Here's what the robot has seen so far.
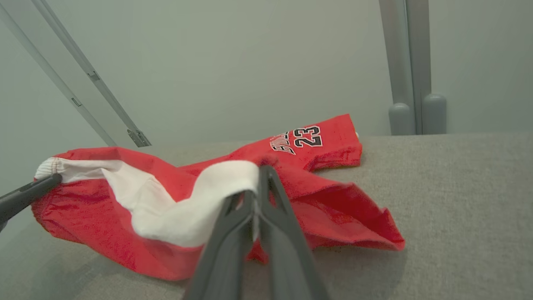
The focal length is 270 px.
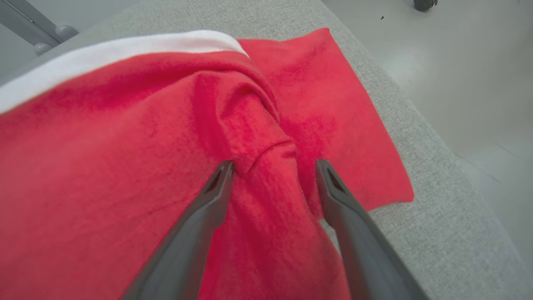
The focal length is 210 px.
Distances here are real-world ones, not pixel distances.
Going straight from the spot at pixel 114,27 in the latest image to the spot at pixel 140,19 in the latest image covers 2 cm.
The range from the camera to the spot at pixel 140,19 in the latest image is 16 cm.
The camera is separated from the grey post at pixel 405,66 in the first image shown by 49 cm.
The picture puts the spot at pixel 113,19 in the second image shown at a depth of 16 cm.
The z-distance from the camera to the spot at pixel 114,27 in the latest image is 16 cm.
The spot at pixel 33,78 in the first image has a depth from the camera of 79 cm.
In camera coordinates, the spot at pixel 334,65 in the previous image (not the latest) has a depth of 54 cm.
